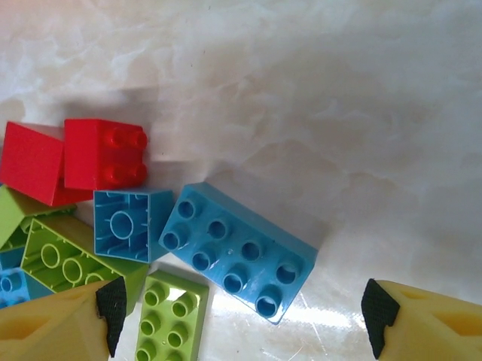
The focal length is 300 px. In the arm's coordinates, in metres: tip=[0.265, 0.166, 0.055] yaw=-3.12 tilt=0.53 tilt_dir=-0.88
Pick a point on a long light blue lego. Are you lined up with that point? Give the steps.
Long light blue lego: pixel (237, 252)
Going straight down, the gripper lands at: (266, 266)
Gap right in the image ≈ -0.013 m
Gap up in the image ≈ 0.004 m
Image right, in the arm's axes = (cos(yaw), sin(yaw)) = (cos(-3.12), sin(-3.12)) = (-1.000, -0.022)
Image up, in the arm's axes = (-sin(yaw), cos(yaw)) = (0.022, -1.000)
Move = gap right × image right + gap up × image up = -0.013 × (-1.000, -0.022) + 0.004 × (0.022, -1.000) = (0.013, -0.004) m
Goal = tip + move = (0.265, 0.166) + (0.013, -0.004) = (0.278, 0.162) m
Distance to move = √(0.013² + (-0.004)²) = 0.014 m
Lined up (within 0.02 m)? 0.014 < 0.02, so yes
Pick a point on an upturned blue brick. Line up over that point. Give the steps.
Upturned blue brick: pixel (125, 224)
Going straight down, the gripper lands at: (266, 266)
Gap right in the image ≈ -0.068 m
Gap up in the image ≈ 0.013 m
Image right, in the arm's axes = (cos(yaw), sin(yaw)) = (cos(-3.12), sin(-3.12)) = (-1.000, -0.022)
Image up, in the arm's axes = (-sin(yaw), cos(yaw)) = (0.022, -1.000)
Move = gap right × image right + gap up × image up = -0.068 × (-1.000, -0.022) + 0.013 × (0.022, -1.000) = (0.068, -0.012) m
Goal = tip + move = (0.265, 0.166) + (0.068, -0.012) = (0.333, 0.154) m
Distance to move = √(0.068² + (-0.012)²) = 0.069 m
Lined up before moving (within 0.02 m)? 0.069 ≥ 0.02, so no
